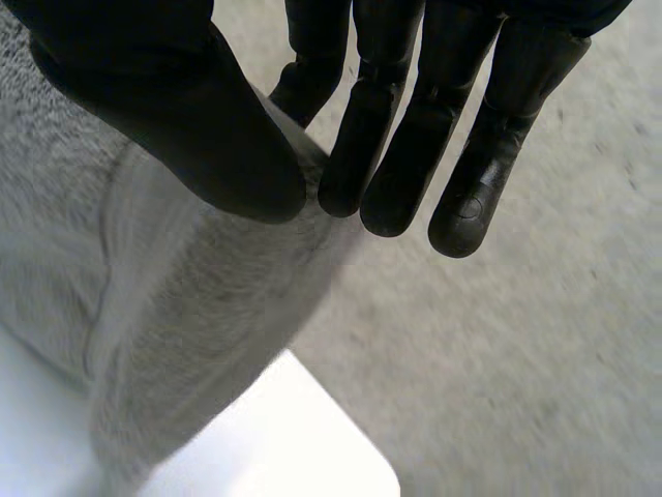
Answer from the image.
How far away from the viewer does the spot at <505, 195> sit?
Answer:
That's 64.0 cm.
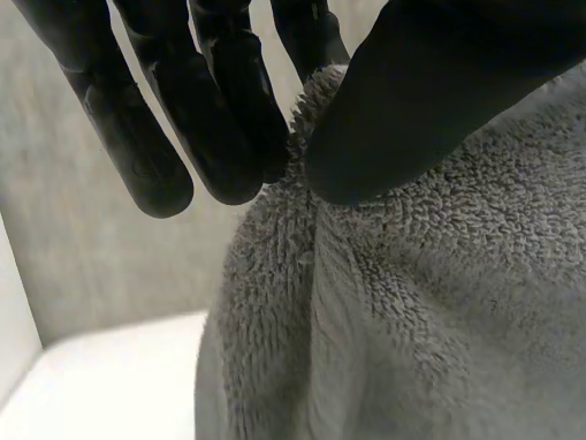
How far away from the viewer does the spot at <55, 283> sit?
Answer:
That's 72.0 cm.
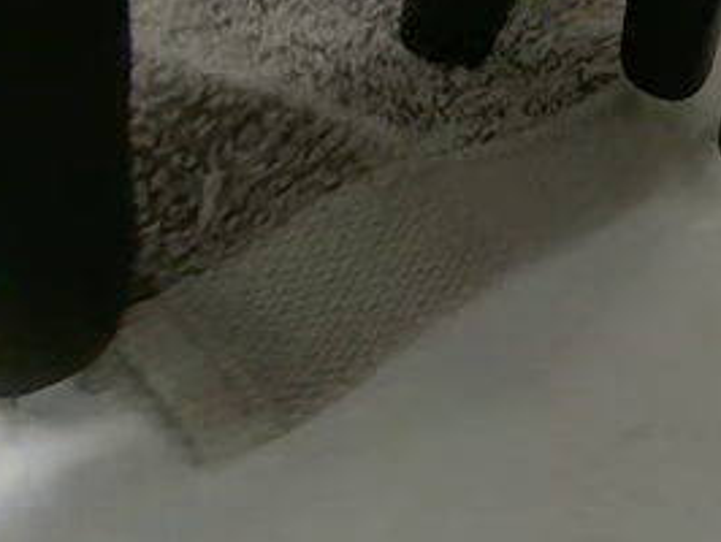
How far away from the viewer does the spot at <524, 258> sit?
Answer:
That's 13.5 cm.
